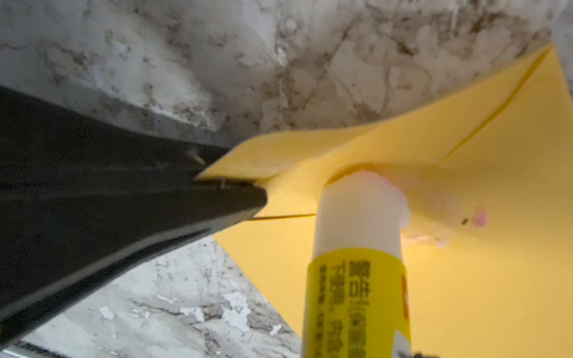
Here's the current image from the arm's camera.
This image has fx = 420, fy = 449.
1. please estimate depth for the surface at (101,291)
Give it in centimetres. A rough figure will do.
About 18 centimetres
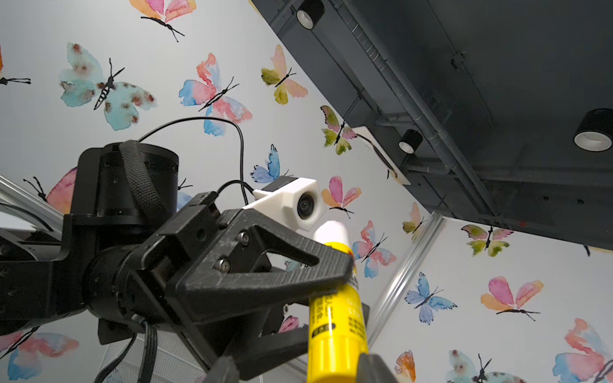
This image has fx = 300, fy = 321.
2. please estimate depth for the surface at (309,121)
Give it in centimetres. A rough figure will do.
About 74 centimetres
